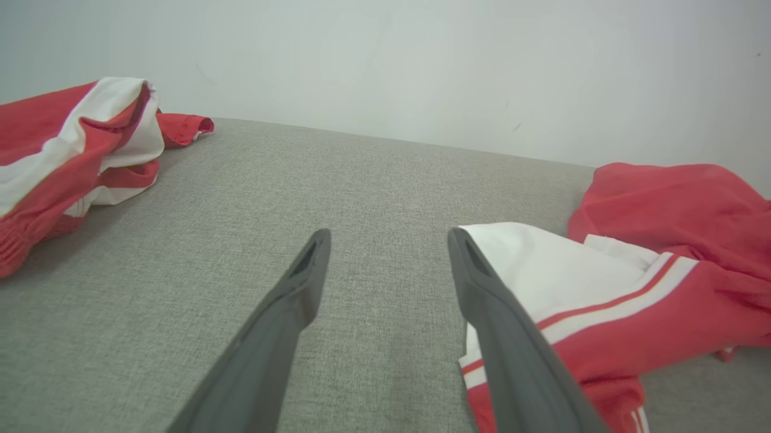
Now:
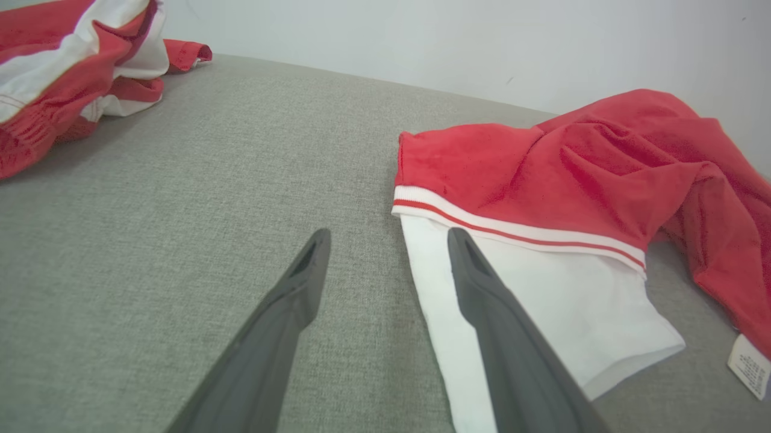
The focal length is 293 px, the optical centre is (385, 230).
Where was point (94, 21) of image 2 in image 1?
[81, 119]
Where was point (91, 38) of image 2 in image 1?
[76, 137]
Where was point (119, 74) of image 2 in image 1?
[108, 167]
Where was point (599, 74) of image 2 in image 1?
[609, 120]
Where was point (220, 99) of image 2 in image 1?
[215, 178]
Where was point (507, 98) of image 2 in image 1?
[514, 147]
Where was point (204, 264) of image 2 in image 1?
[170, 399]
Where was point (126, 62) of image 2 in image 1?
[117, 151]
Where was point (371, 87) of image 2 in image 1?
[372, 153]
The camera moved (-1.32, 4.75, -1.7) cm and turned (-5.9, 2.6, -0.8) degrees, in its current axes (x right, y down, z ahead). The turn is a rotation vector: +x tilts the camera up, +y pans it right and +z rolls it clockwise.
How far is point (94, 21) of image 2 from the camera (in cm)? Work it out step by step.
In image 1: (81, 119)
Lens distortion: too large to triangulate
Depth by eye ≈ 18.9 cm
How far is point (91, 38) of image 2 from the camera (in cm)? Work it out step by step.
In image 1: (76, 137)
Lens distortion: too large to triangulate
Depth by eye ≈ 18.3 cm
